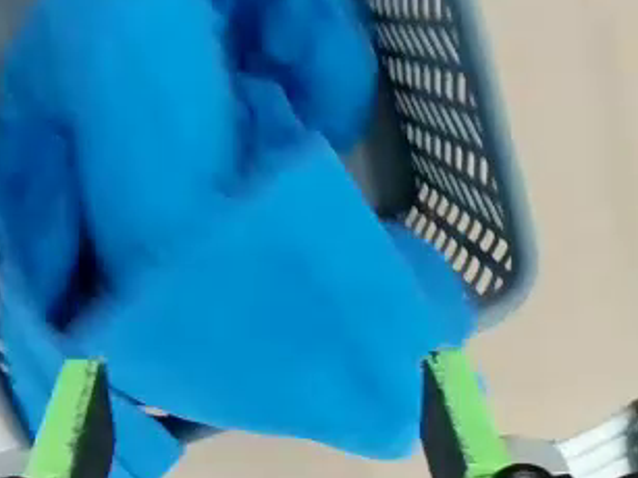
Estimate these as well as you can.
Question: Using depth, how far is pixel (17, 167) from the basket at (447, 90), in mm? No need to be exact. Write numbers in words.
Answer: One hundred seventy-five millimetres.

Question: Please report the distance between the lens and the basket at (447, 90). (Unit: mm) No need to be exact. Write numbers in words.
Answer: Three hundred one millimetres.

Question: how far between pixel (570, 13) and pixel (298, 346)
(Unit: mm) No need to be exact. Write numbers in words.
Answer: Two hundred sixty-nine millimetres.

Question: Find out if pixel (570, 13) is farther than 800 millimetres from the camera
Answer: No.

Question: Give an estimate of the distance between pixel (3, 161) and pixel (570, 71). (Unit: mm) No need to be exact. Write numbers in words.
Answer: Three hundred six millimetres.

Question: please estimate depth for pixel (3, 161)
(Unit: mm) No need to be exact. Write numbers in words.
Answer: Two hundred seventy-three millimetres.

